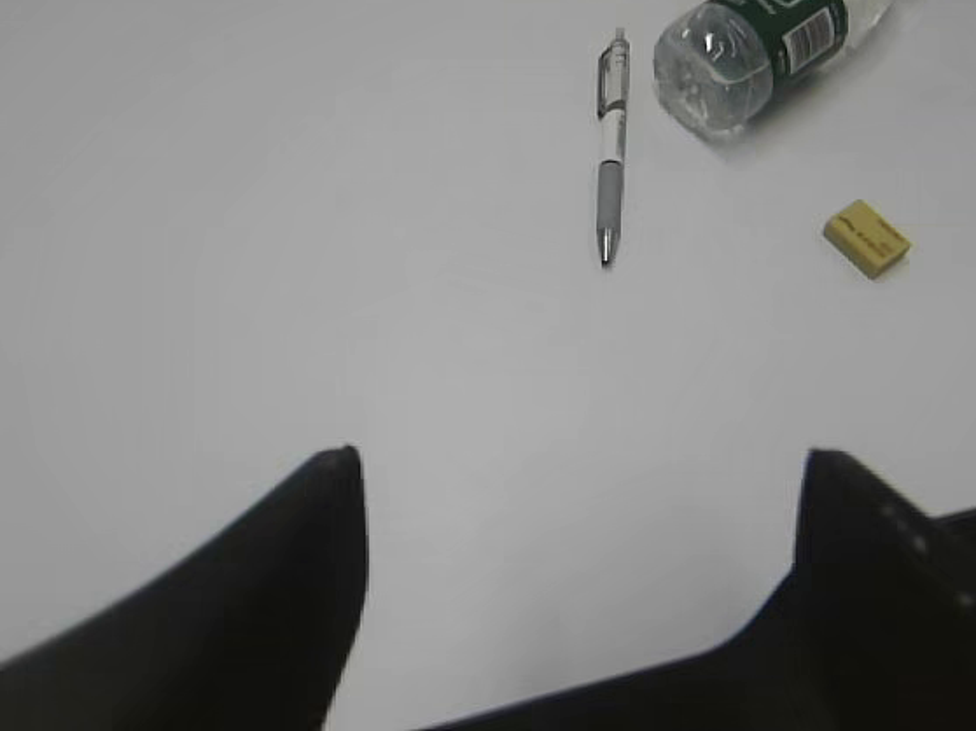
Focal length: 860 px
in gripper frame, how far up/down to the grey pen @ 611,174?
Move 1.1 inches down.

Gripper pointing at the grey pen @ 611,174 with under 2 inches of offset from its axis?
yes

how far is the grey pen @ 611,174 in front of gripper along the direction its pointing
11.9 inches more.

